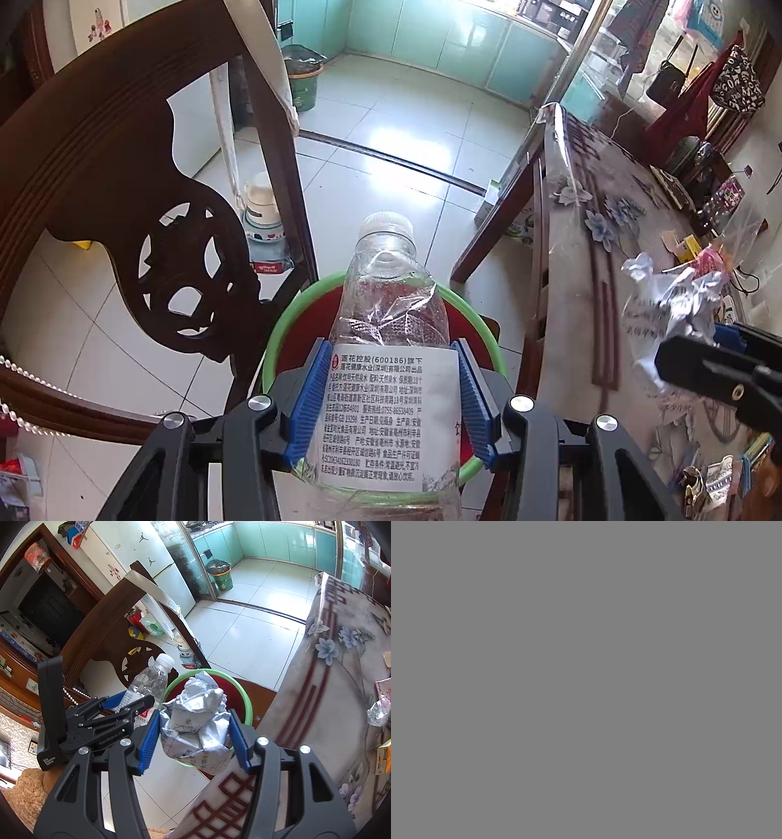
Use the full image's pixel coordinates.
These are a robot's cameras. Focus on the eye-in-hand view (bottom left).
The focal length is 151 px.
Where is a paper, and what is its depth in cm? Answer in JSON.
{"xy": [198, 717], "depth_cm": 10.3}
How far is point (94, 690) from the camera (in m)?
1.732
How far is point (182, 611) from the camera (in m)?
1.577
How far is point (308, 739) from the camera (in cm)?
16.8
